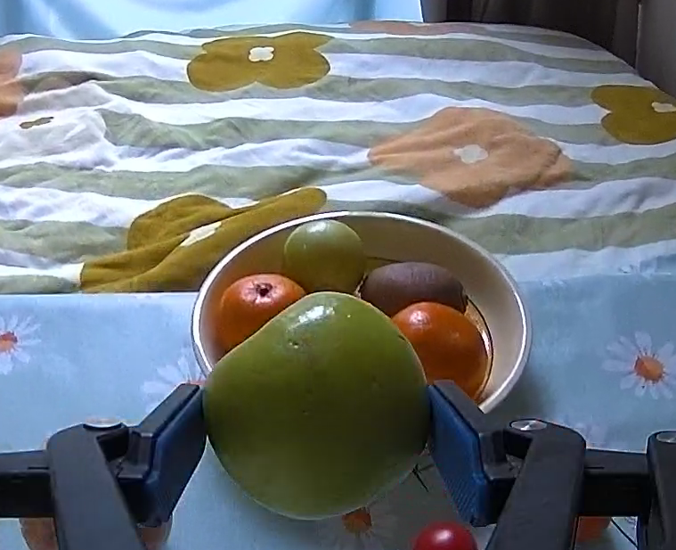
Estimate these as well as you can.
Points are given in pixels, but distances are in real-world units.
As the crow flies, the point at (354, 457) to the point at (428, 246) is 0.34 meters.
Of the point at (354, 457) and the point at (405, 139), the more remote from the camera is the point at (405, 139).
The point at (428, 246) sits 0.46 meters from the camera.
